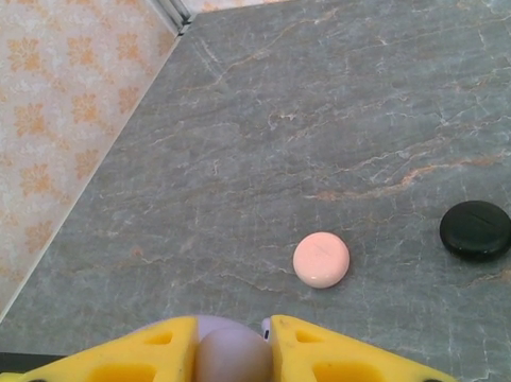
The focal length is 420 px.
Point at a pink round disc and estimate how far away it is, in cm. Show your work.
Pixel: (320, 256)
Endpoints: (321, 232), (321, 288)
Span in the image = 288 - 232 = 56 px
Real span: about 4.8 cm
Depth = focal length * real span / span in the image = 420 * 4.8 / 56 = 36.0 cm
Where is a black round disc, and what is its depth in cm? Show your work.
Pixel: (476, 229)
Endpoints: (477, 201), (477, 260)
Span in the image = 260 - 201 = 59 px
Real span: about 4.6 cm
Depth = focal length * real span / span in the image = 420 * 4.6 / 59 = 32.7 cm
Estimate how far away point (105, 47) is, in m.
0.717
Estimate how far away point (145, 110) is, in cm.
66.3
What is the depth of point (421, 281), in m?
0.325
